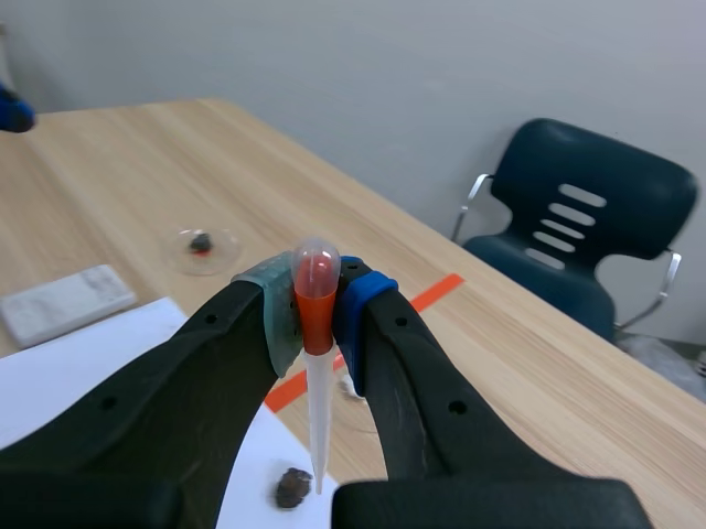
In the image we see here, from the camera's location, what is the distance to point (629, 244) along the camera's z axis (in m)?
1.07

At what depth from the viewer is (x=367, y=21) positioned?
3.342ft

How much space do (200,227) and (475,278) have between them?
1.230 ft

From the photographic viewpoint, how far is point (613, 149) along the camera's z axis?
3.387 feet

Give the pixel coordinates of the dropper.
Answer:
[319,386]

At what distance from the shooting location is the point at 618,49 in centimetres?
100.1

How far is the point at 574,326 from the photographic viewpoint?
557mm

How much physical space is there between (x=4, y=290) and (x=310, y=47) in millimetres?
880

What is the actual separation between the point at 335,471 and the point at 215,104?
78.0 centimetres

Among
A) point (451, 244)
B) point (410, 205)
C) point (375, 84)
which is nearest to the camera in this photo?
point (451, 244)

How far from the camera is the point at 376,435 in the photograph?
37.9 centimetres

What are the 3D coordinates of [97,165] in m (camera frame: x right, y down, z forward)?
(-0.380, -0.139, 0.618)

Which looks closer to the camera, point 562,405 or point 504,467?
point 504,467

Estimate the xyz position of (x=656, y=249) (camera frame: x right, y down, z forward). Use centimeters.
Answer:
(71.7, -3.0, 102.9)

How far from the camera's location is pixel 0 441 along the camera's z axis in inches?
12.24

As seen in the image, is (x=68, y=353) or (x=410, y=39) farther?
(x=410, y=39)

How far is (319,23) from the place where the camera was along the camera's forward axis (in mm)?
1022

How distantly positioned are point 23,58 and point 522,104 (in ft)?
4.14
